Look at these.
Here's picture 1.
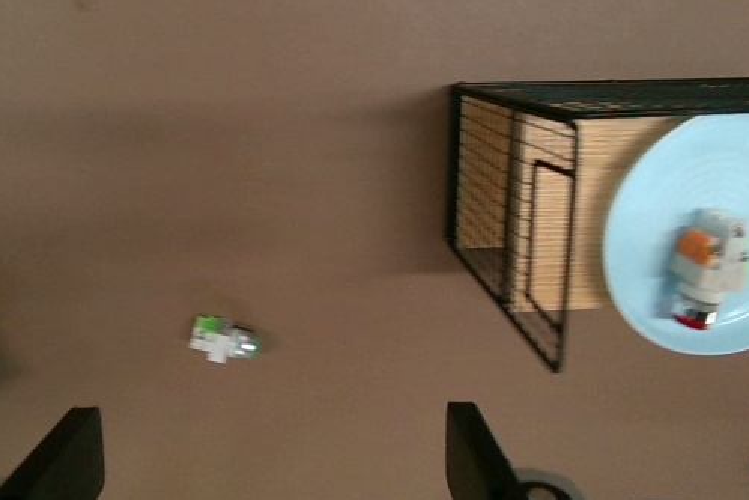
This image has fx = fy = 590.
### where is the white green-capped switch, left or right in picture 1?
left

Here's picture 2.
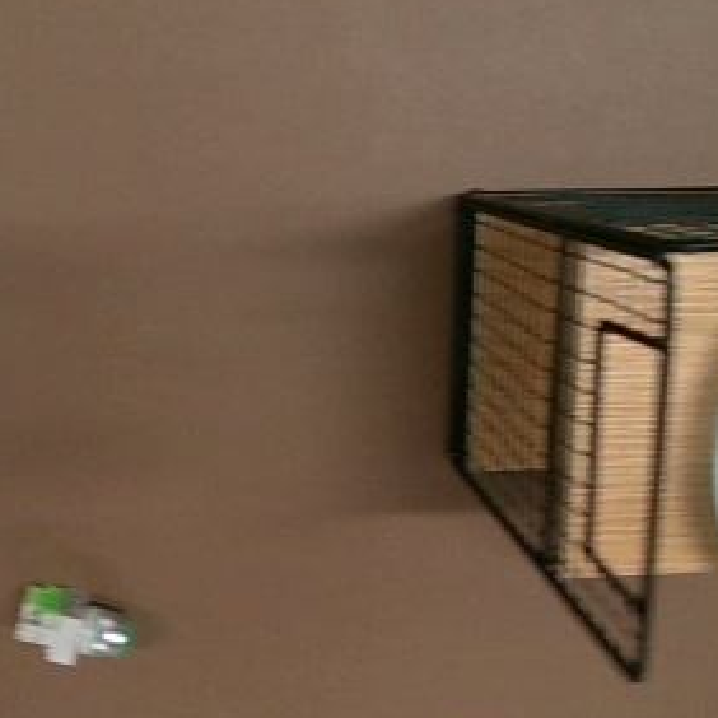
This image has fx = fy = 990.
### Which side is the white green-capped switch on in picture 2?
left

